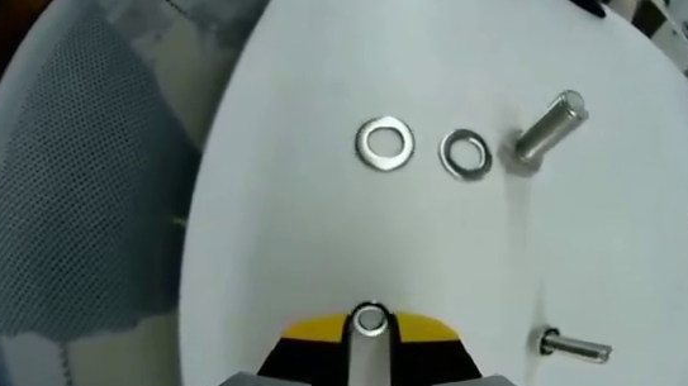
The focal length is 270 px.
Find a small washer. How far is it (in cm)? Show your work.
Location: (384, 163)
Endpoints: (356, 144), (413, 144)
Size in the image = 413 - 356 = 57 px
Real size: about 3.4 cm
Depth = focal length * real size / size in the image = 270 * 3.4 / 57 = 16.1 cm
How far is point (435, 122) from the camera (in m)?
0.163
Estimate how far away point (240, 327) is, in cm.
12.5
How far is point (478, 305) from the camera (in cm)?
13.0
